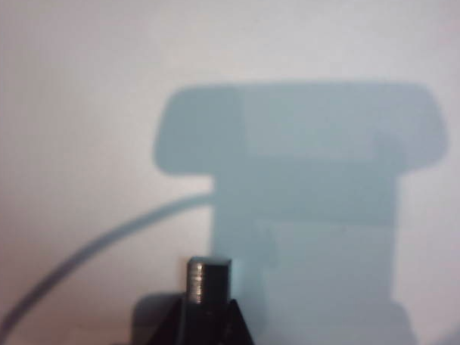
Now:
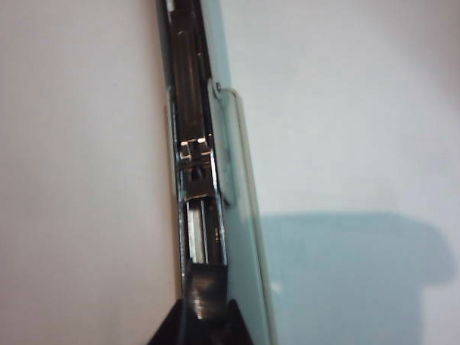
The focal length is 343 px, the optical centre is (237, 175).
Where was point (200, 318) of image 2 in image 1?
moved
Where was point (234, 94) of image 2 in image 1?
out of view
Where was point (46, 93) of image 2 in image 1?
out of view
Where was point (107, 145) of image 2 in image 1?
out of view
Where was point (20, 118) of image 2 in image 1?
out of view
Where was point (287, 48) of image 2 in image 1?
out of view
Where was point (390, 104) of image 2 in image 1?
out of view
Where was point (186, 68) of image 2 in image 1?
out of view
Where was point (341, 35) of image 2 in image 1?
out of view
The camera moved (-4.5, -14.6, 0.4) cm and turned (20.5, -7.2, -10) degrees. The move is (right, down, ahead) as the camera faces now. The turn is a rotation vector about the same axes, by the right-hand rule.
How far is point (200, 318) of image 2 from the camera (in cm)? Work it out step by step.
Same point in image 1: it moved, so can't triangulate
Estimated depth ≈ 9.7 cm
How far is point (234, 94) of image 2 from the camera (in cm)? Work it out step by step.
Same point in image 1: out of view, so can't triangulate
Estimated depth ≈ 17.0 cm
